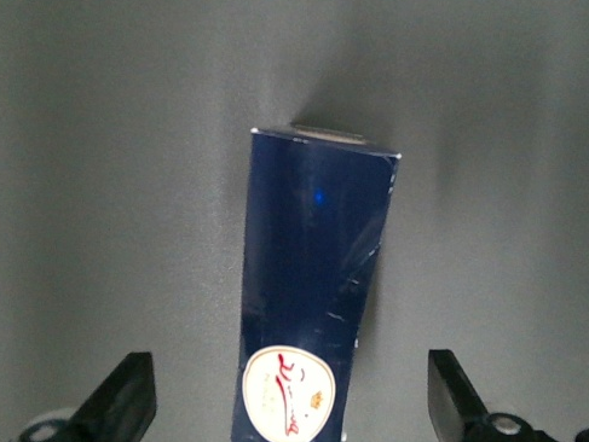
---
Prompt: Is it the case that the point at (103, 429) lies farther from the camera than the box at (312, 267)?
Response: No

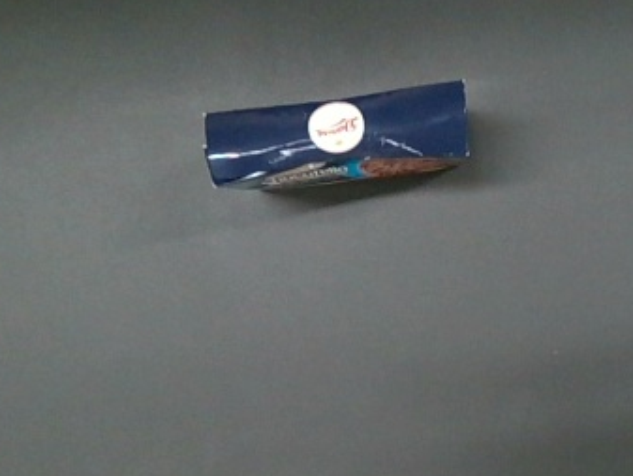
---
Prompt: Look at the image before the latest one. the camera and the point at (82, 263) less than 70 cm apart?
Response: Yes

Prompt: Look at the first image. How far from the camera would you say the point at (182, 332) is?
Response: 27.2 cm

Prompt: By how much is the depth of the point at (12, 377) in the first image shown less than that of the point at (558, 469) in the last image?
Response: 22.0 cm

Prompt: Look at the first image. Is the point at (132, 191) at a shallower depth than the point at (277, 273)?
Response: No

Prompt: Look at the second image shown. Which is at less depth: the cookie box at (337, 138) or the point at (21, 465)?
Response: The cookie box at (337, 138)

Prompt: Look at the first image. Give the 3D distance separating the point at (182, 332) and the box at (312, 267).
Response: 15.5 cm

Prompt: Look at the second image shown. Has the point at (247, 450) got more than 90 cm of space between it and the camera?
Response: No

